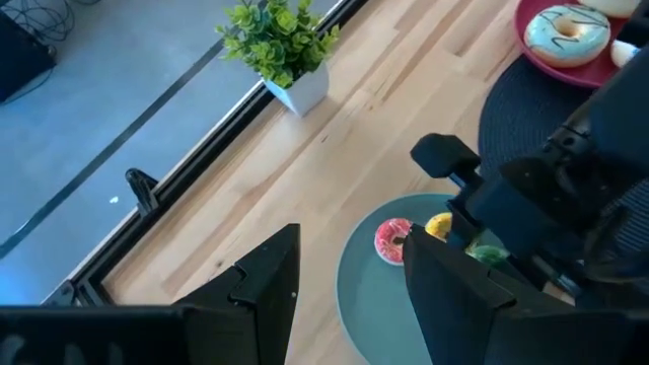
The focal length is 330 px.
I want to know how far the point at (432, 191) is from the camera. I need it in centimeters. 37.5 centimeters
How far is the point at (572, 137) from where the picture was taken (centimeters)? 21.4 centimeters
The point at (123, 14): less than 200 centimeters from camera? no
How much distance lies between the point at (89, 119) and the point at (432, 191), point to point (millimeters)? 2277 millimeters
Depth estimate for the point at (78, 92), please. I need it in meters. 2.104 meters
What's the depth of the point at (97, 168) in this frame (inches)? 70.6 inches
